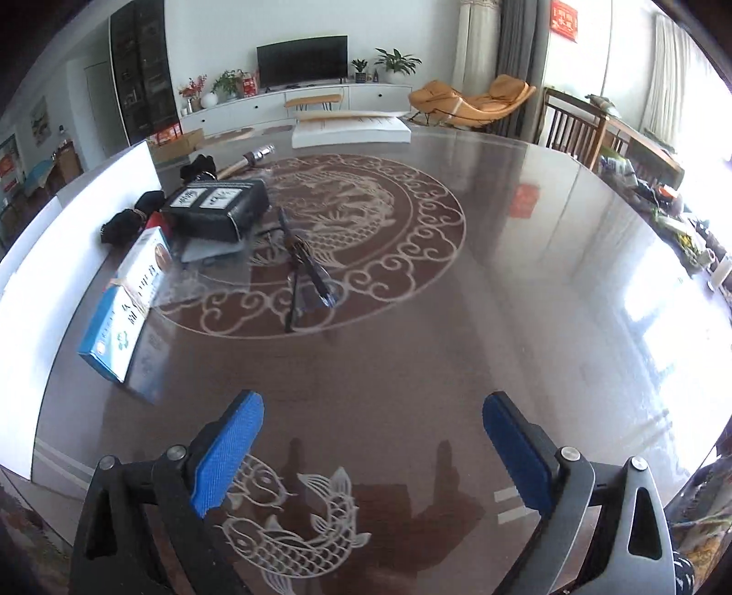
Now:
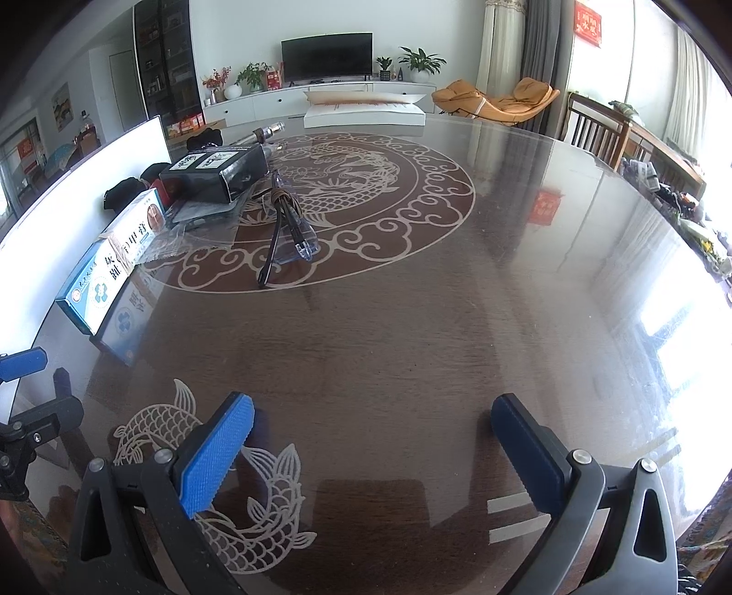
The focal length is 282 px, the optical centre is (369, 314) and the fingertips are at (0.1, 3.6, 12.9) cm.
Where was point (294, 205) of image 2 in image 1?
[305, 246]
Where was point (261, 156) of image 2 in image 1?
[262, 192]
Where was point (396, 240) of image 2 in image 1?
[401, 278]
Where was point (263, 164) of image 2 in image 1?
[265, 200]
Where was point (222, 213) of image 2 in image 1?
[232, 253]
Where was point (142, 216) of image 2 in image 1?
[150, 257]
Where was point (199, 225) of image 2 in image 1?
[210, 265]
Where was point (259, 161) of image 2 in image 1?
[261, 197]
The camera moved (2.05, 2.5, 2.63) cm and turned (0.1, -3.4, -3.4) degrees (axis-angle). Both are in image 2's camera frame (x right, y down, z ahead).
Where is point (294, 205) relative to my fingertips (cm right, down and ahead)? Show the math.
Match in image 1: (305, 246)
Lens distortion: too large to triangulate
Depth by eye ≈ 18.2 cm
Right of the camera ≈ -5.2 cm
Down from the camera ≈ -7.7 cm
Offset = (right, down, depth) − fingertips = (-5.2, -7.7, 18.2) − (0.1, 3.6, 12.9) = (-5.3, -11.3, 5.3) cm
Between the fingers? no
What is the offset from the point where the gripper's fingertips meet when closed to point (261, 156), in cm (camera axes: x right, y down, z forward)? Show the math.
Match in image 1: (262, 192)
Lens distortion: too large to triangulate
Depth by eye ≈ 21.1 cm
Right of the camera ≈ -9.8 cm
Down from the camera ≈ -14.3 cm
Offset = (right, down, depth) − fingertips = (-9.8, -14.3, 21.1) − (0.1, 3.6, 12.9) = (-9.9, -17.9, 8.2) cm
Between the fingers? no
